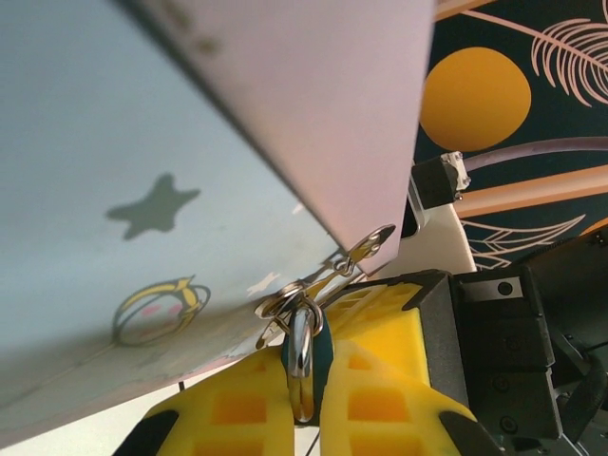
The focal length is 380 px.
The camera is separated from the spot at (553,38) by 595 mm.
The camera is separated from the padlock @ (303,353) by 74 mm.
The camera is separated from the spot at (486,312) by 166 mm.
The camera is separated from the spot at (512,199) by 626 mm.
The camera is separated from the spot at (557,231) by 605 mm.
The camera is separated from the spot at (554,56) by 595 mm.
Going straight from the padlock @ (303,353) to the spot at (557,231) covers 674 mm.
The Euclidean distance from the spot at (486,312) to the spot at (451,374) measures 44 mm.
